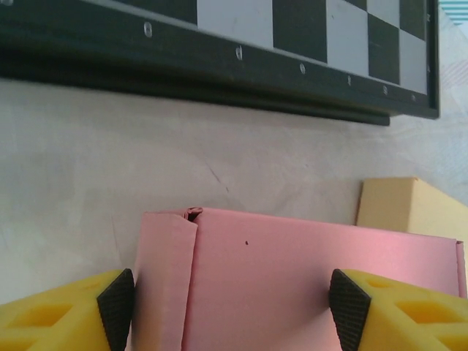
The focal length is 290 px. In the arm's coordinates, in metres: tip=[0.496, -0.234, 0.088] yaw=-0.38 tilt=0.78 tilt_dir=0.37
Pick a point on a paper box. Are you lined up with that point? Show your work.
Paper box: at (256, 278)
Where the gripper would land if lowered straight down: (232, 285)
Offset right in the picture ≈ 0.002 m
Offset up in the picture ≈ 0.004 m
Picture right, in the arm's axes = (cos(yaw), sin(yaw)) = (cos(-0.38), sin(-0.38)) = (0.929, -0.371)
Picture up, in the arm's axes = (-sin(yaw), cos(yaw)) = (0.371, 0.929)
Move = offset right × picture right + offset up × picture up = 0.002 × (0.929, -0.371) + 0.004 × (0.371, 0.929) = (0.003, 0.003) m
Target = tip + move = (0.496, -0.234) + (0.003, 0.003) = (0.499, -0.231) m
Distance to move = √(0.003² + 0.003²) = 0.004 m
Lined up (within 0.02 m)? 0.004 < 0.02, so yes
